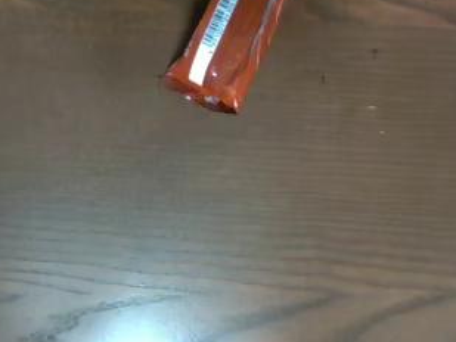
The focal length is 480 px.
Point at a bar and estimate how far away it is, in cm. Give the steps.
Pixel: (238, 28)
Endpoints: (206, 9), (270, 38)
Size in pixels = √((270 - 206)² + (38 - 9)²) = 70 px
Actual size ≈ 4.1 cm
Depth = focal length × actual size / size in pixels = 480 × 4.1 / 70 = 28.1 cm
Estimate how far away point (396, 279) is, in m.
0.335
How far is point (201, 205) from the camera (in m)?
0.317
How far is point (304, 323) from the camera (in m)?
0.335
